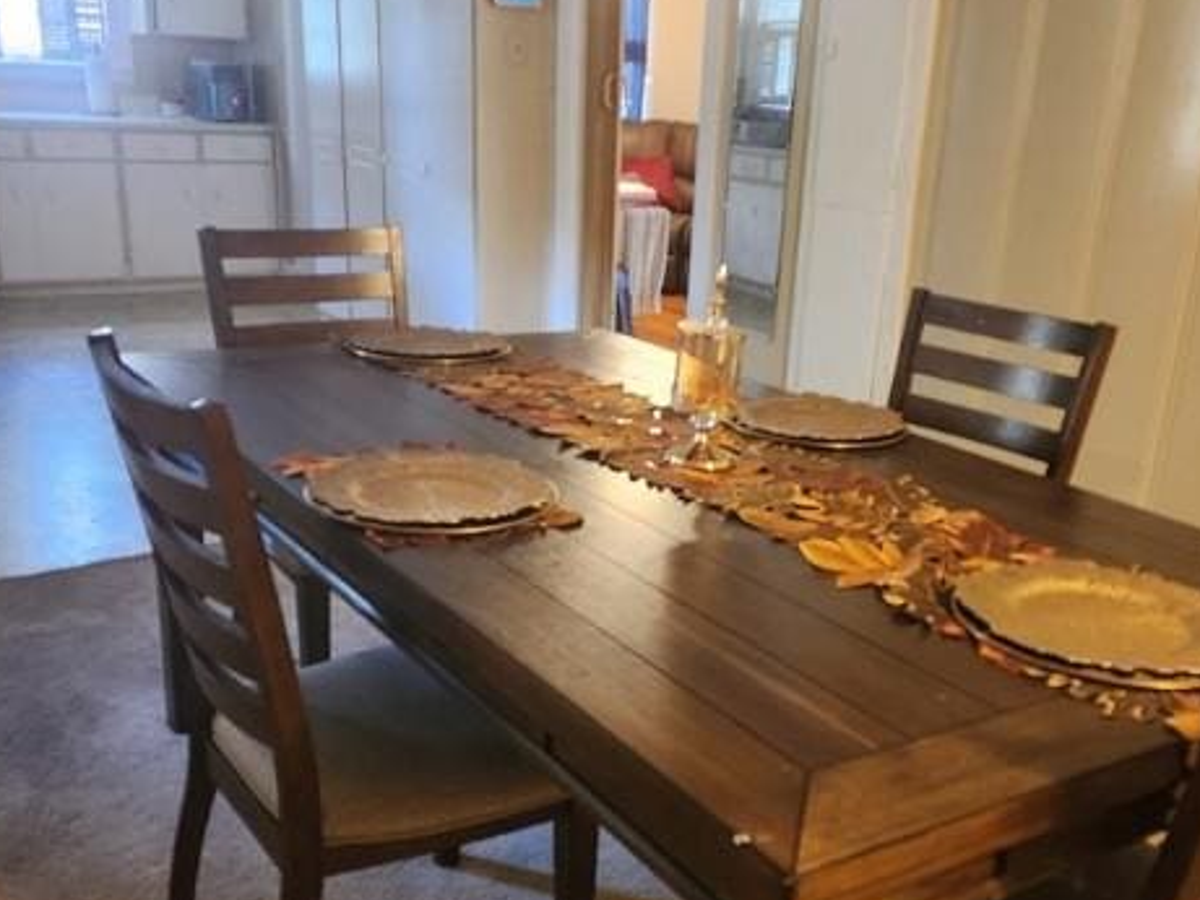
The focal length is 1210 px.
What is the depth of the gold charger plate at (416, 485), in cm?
151.6
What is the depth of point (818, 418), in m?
1.926
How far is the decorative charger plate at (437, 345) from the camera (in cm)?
230.3
